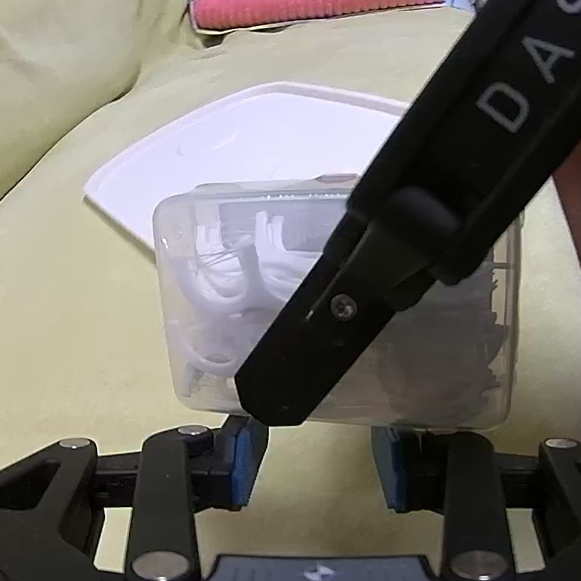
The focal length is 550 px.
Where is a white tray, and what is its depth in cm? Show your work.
Pixel: (274, 130)
Opposite edges: (95, 206), (390, 100)
Span in pixels = sqrt((390 - 95)**2 + (206 - 100)**2) = 313 px
Real span ~ 27.7 cm
Distance = focal length * real span / span in pixels = 550 * 27.7 / 313 = 48.7 cm
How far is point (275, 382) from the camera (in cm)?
9.5
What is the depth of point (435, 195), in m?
0.069
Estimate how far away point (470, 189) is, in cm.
6.7
